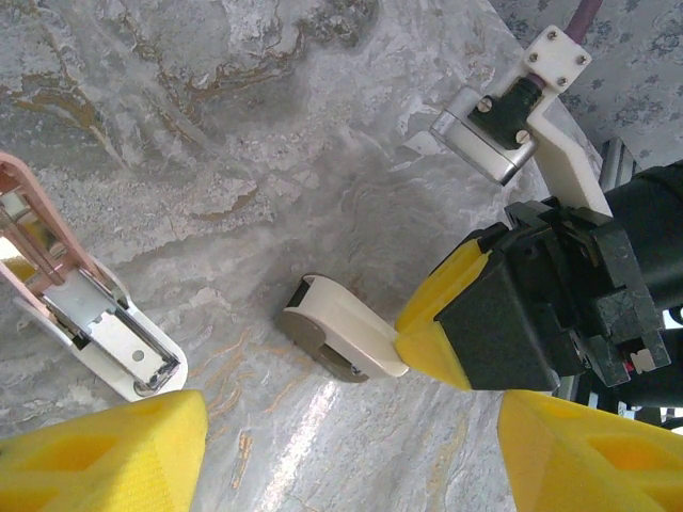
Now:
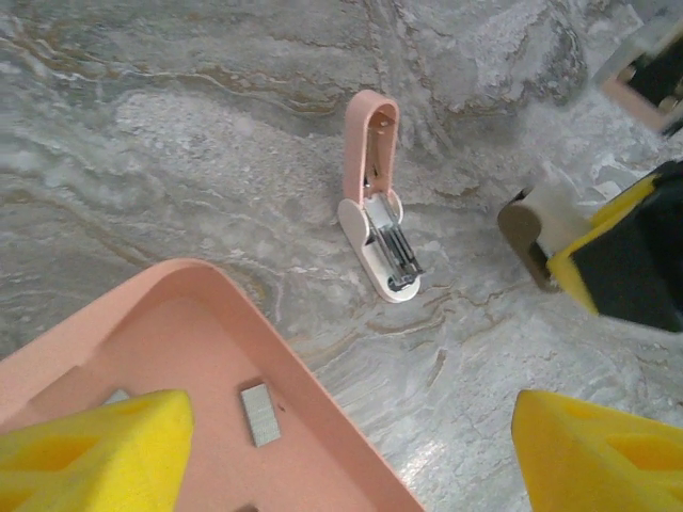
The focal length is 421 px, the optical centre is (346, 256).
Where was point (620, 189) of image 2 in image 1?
[434, 138]
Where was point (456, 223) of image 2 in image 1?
[232, 251]
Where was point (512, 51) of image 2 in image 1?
out of view
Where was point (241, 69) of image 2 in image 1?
out of view
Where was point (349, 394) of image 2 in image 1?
out of view
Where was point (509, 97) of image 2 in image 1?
[280, 49]
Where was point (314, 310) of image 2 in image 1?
hidden
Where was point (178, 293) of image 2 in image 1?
out of view
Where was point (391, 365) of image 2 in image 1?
hidden
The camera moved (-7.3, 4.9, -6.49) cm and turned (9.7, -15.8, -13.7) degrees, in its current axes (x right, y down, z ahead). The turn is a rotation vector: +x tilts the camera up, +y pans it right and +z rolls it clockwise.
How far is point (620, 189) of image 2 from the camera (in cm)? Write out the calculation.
In image 1: (434, 138)
Lens distortion: small
Corrected for the turn = (434, 138) rotated by (-9.7, 15.8, 13.7) degrees = (581, 244)
Shift in y = 244 - 189 = 55 px
Pixels from centre = 244 - 256 = -12 px
Depth = (focal length * move down - pixels from centre * move ahead) / shift = (421 * 4.9 - (-12) * (-6.49)) / 55 = (2062.9 - 77.88) / 55 = 1985.02 / 55 = 36.1 cm
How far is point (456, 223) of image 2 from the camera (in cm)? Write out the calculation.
In image 1: (232, 251)
Lens distortion: small
Corrected for the turn = (232, 251) rotated by (-9.7, 15.8, 13.7) degrees = (345, 309)
Shift in x = 345 - 456 = -111 px
Pixels from centre = 345 - 346 = -1 px
Depth = (focal length * move right - pixels from centre * move ahead) / shift = (421 * (-7.3) - (-1) * (-6.49)) / (-111) = (-3073.3 - 6.49) / (-111) = -3079.79 / (-111) = 27.7 cm
